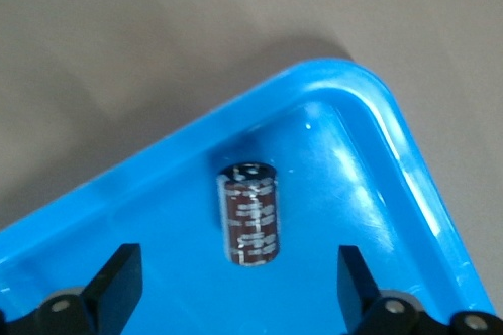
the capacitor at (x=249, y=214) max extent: 5 centimeters.
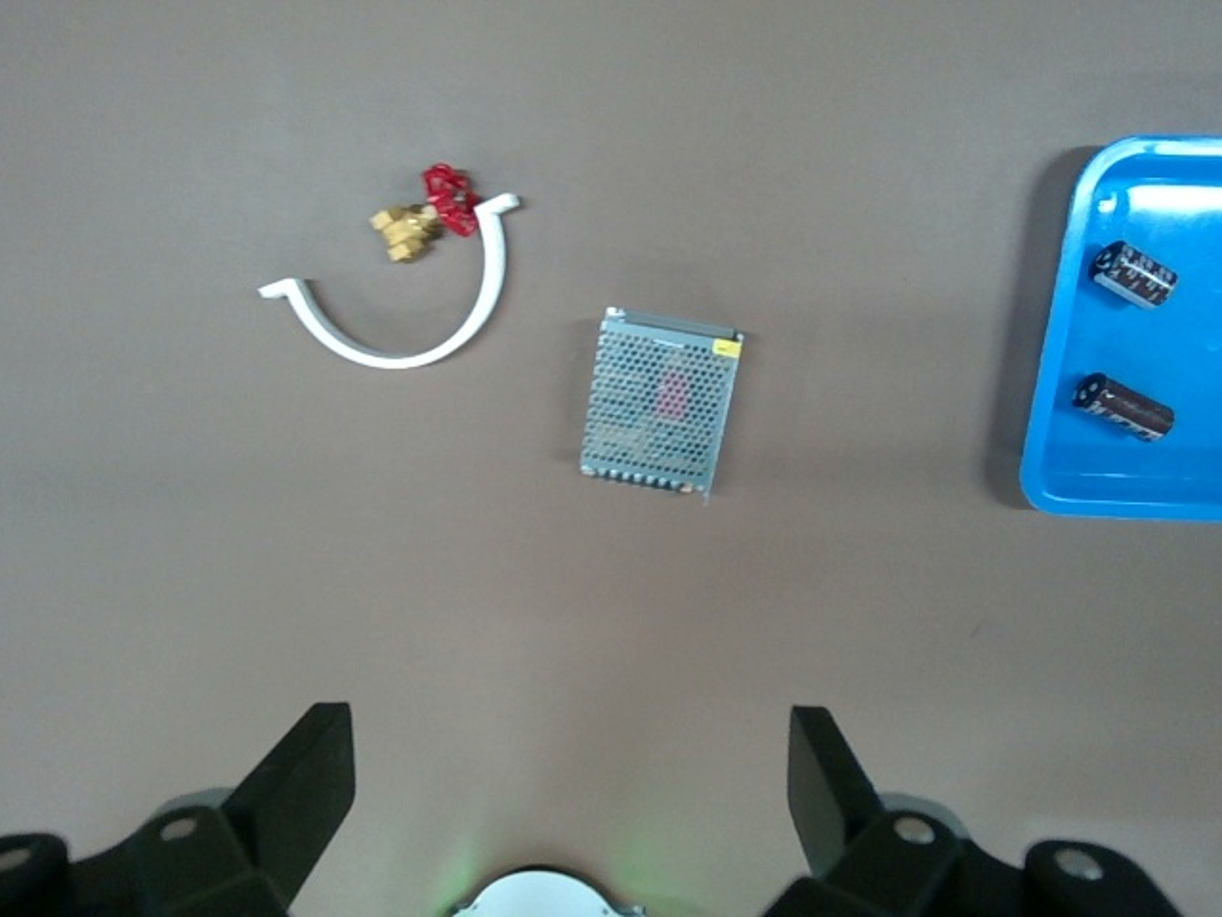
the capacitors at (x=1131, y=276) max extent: 5 centimeters.
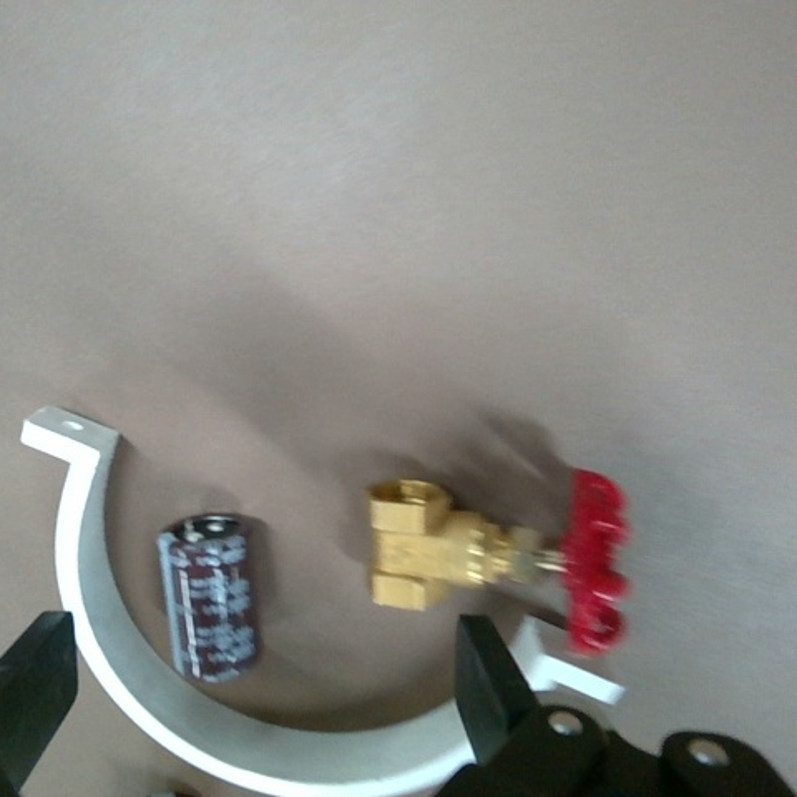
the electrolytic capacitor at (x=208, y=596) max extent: 5 centimeters.
